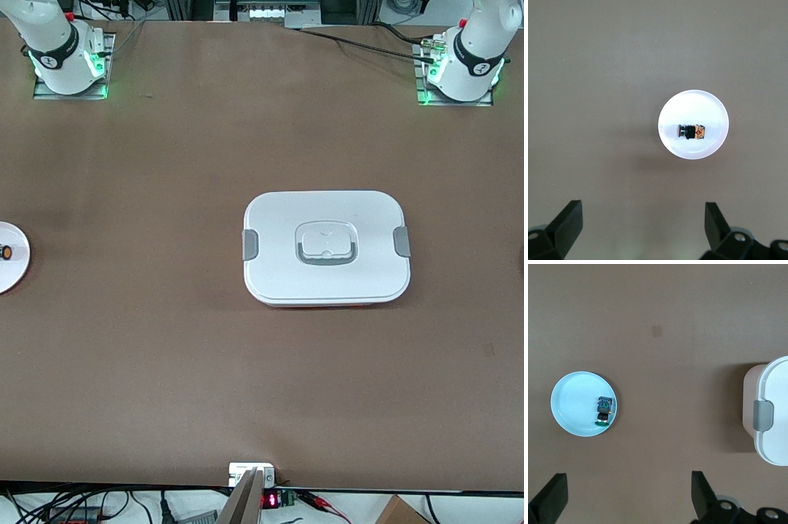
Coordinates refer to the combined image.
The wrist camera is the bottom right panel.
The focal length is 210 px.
1. How much farther than the spot at (780, 361) is the spot at (613, 317) from the camera?
approximately 11.7 cm
2. How much farther than the spot at (695, 277) is the spot at (775, 504) from the camera?
approximately 11.2 cm
3. Less than 110 cm between the lens and the spot at (787, 339)? Answer yes or no.
yes
4. I'm trying to tell which is farther from the camera, the spot at (573, 373) or the spot at (621, 507).
the spot at (621, 507)
